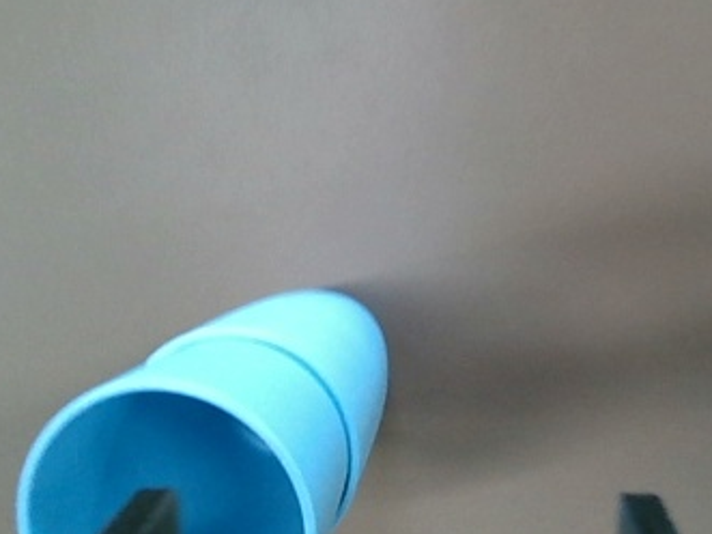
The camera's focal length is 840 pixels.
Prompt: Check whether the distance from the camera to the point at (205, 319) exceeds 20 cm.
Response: Yes

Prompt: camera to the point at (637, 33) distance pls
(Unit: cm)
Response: It's roughly 31.1 cm from the lens.

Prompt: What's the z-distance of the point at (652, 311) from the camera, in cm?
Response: It's 33.0 cm away.

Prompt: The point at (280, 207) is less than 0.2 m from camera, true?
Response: No

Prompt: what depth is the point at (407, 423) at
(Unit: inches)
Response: I'd estimate 14.4 in.

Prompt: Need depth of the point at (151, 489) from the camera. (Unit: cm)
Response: It's 15.4 cm away.

